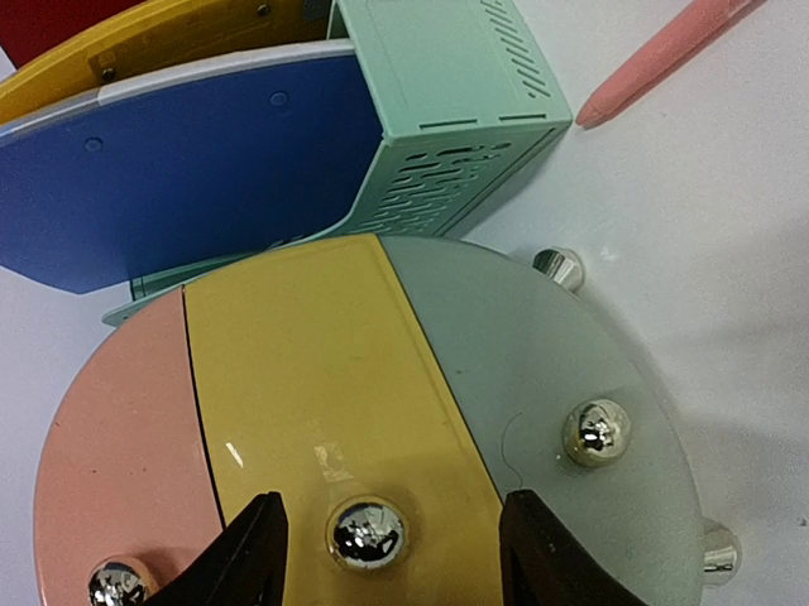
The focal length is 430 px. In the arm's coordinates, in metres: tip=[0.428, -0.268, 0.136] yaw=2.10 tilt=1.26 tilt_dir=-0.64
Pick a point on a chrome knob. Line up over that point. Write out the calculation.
Chrome knob: pixel (367, 533)
Where the gripper would land: (730, 355)
Gap right in the image ≈ 0.000 m
Gap up in the image ≈ -0.009 m
Image right, in the arm's axes = (cos(yaw), sin(yaw)) = (cos(2.10), sin(2.10)) = (-0.505, 0.863)
Image up, in the arm's axes = (-sin(yaw), cos(yaw)) = (-0.863, -0.505)
Move = gap right * image right + gap up * image up = 0.000 * (-0.505, 0.863) + (-0.009) * (-0.863, -0.505) = (0.008, 0.005) m
Goal = tip + move = (0.428, -0.268) + (0.008, 0.005) = (0.436, -0.263) m
Distance to move = sqrt(0.008^2 + 0.005^2) = 0.009 m
Already lined up (within 0.02 m)? 0.009 < 0.02, so yes
